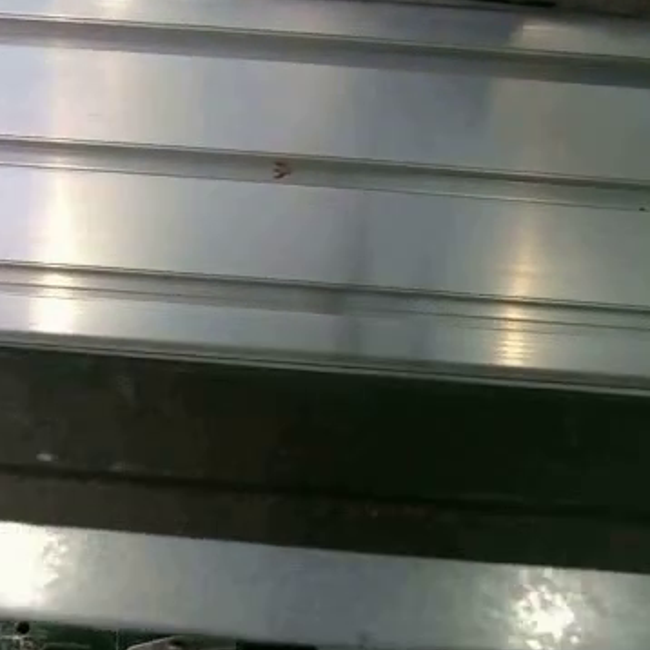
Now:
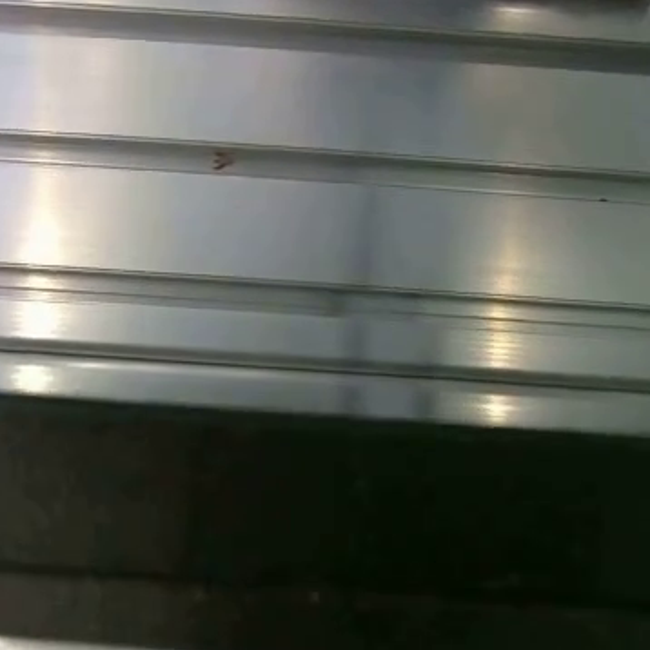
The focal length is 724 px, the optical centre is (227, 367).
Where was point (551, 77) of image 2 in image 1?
[594, 92]
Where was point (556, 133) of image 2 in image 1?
[598, 146]
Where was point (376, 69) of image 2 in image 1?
[429, 85]
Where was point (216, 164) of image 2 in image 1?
[277, 173]
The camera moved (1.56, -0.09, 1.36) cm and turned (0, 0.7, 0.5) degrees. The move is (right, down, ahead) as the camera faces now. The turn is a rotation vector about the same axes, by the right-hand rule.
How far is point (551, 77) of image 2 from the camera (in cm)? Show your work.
Same point in image 1: (594, 92)
Lens distortion: small
Corrected for the turn = (594, 92) rotated by (0, -0.7, -0.5) degrees = (581, 91)
Shift in x = 581 - 551 = 30 px
Pixels from centre = 581 - 227 = 354 px
Depth = (focal length · move right - pixels from centre · move ahead) / shift = (724 · 1.56 - 354 · 1.36) / 30 = (1129.44 - 481.44) / 30 = 648 / 30 = 21.6 cm
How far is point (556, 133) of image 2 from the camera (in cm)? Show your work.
Same point in image 1: (598, 146)
Lens distortion: small
Corrected for the turn = (598, 146) rotated by (0, -0.7, -0.5) degrees = (585, 144)
Shift in x = 585 - 556 = 29 px
Pixels from centre = 585 - 227 = 358 px
Depth = (focal length · move right - pixels from centre · move ahead) / shift = (724 · 1.56 - 358 · 1.36) / 29 = (1129.44 - 486.88) / 29 = 642.56 / 29 = 22.2 cm
